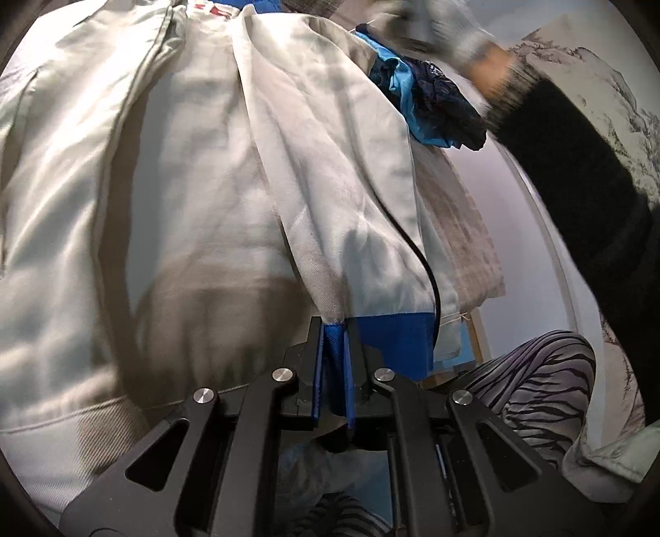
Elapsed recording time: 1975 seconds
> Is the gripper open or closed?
Closed, pinching fabric.
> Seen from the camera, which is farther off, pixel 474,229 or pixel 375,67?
Pixel 474,229
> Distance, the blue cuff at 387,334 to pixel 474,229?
~44.3 centimeters
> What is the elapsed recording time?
The elapsed recording time is 1975 seconds.
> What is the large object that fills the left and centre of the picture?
It is a pale, off-white garment.
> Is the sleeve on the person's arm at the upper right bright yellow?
No, it is black.
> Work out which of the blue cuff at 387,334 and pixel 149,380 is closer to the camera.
Pixel 149,380
